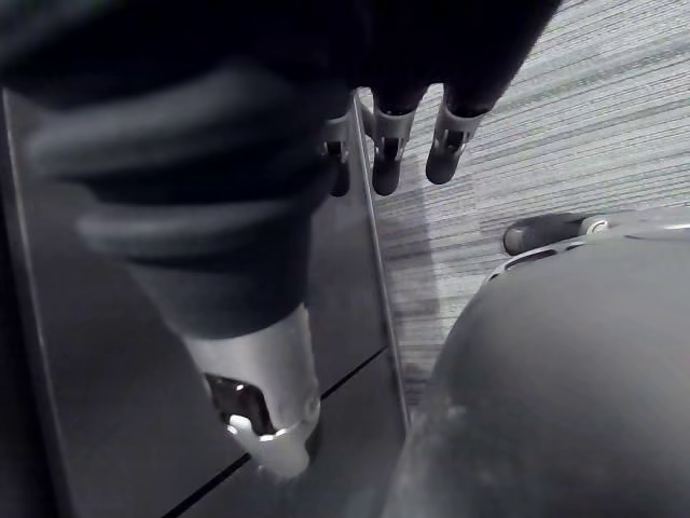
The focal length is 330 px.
distance camera the spot at pixel 263,377
In mm, please.
Answer: ~63 mm
Straight-line distance, the spot at pixel 472,316 to the spot at pixel 602,213 (mm)?
Answer: ~552 mm
Distance of the spot at pixel 602,213 from the lens (mm)?
Answer: ~493 mm
distance from camera to the spot at pixel 244,452 (mm)?
Answer: ~193 mm
